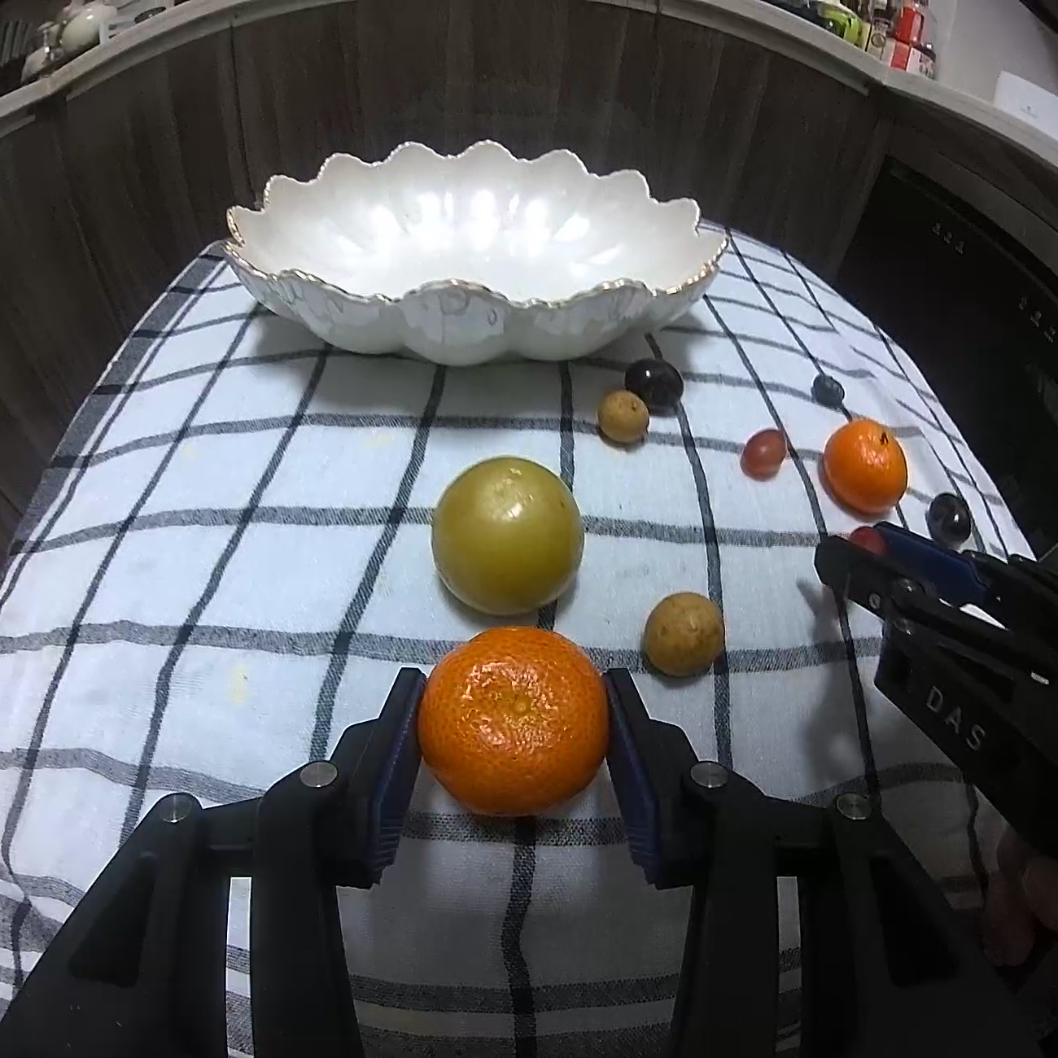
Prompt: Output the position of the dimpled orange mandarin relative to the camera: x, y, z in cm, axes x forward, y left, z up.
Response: (9.2, -0.1, -3.2)

